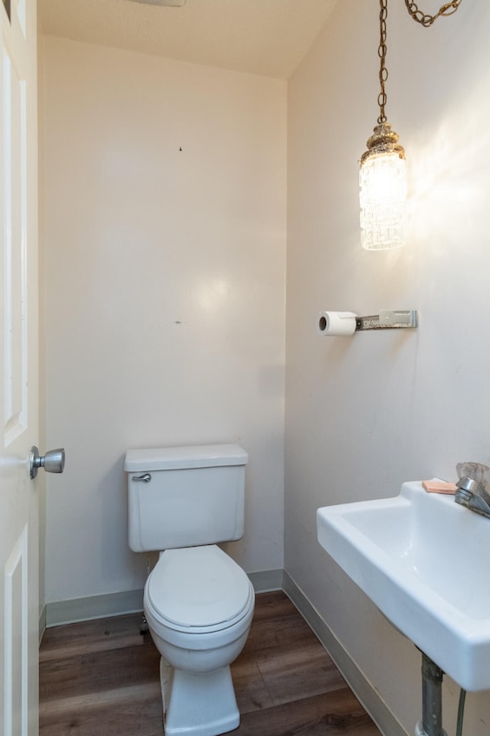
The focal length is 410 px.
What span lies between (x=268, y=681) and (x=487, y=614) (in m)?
1.08

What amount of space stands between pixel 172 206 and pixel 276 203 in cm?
51

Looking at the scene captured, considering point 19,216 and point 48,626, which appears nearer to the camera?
point 19,216

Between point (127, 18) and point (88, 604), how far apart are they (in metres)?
2.42

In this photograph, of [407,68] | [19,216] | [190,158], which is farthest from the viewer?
[190,158]

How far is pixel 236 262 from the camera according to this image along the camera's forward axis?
1948 millimetres

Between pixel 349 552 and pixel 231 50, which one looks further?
pixel 231 50

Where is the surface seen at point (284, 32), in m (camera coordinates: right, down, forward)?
(0.16, -1.37, 1.63)

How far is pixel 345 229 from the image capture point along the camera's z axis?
4.82 feet

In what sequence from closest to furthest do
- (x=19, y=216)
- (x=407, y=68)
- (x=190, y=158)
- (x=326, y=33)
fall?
1. (x=19, y=216)
2. (x=407, y=68)
3. (x=326, y=33)
4. (x=190, y=158)

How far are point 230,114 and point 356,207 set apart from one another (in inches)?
36.9

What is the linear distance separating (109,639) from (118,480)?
0.63 metres

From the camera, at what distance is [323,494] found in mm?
1675

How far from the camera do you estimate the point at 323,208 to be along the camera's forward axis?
5.32 feet

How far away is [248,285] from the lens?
1.97 metres

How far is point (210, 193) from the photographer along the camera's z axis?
1.89 metres

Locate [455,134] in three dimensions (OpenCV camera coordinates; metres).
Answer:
(0.51, -0.56, 0.96)

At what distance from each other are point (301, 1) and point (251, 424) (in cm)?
173

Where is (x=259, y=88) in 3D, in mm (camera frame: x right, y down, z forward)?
(72, -1340, 1929)

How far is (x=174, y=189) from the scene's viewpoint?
1857 millimetres

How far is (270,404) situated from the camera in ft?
6.68

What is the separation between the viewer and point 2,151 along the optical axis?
648 millimetres

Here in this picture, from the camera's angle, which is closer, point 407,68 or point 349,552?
point 349,552
